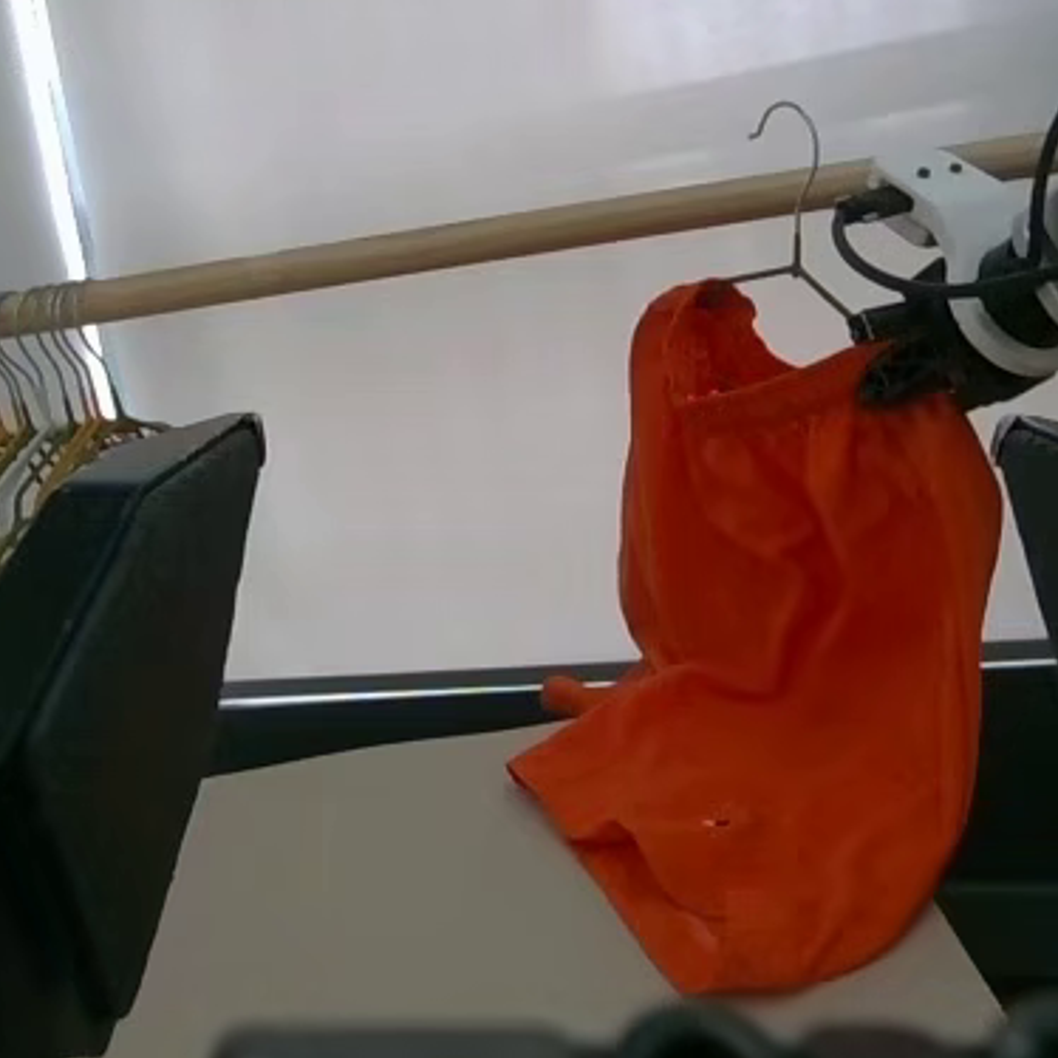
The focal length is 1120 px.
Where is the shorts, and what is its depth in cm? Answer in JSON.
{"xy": [787, 652], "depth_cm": 58.5}
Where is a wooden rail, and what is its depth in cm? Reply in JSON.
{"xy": [471, 239], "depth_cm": 76.5}
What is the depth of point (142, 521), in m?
0.076
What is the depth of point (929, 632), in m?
0.532
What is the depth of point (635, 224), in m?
0.698
